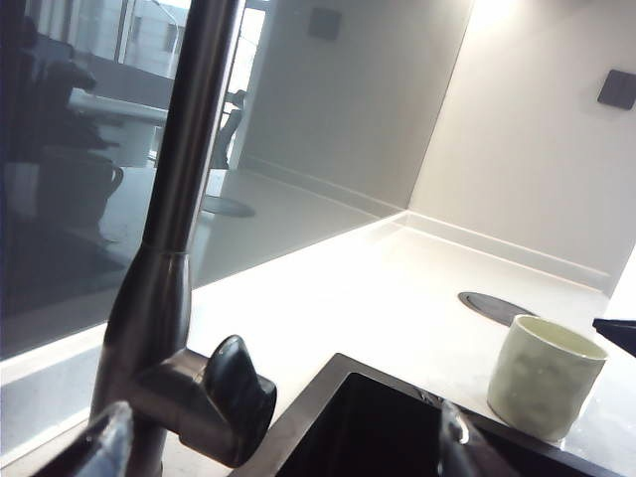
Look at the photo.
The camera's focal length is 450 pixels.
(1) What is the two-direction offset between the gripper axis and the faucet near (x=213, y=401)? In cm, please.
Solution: left by 3.2cm, down by 5.1cm
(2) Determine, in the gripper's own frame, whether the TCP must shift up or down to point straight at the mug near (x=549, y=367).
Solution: down
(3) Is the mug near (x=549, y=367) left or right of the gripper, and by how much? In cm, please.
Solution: right by 21.2cm
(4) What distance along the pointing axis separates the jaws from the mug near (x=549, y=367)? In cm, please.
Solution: 24.6cm
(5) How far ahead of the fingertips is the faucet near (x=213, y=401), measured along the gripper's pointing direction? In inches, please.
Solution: 1.9in
